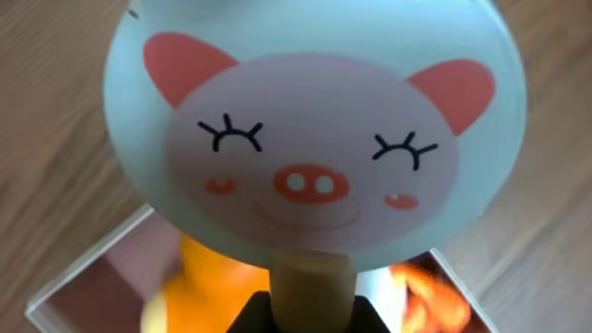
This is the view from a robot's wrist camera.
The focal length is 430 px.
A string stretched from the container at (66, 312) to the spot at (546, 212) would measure 34.0 cm.
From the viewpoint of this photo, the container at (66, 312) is 25.5 cm away.
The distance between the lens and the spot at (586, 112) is 31.7 cm.
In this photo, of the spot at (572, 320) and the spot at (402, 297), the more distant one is the spot at (572, 320).
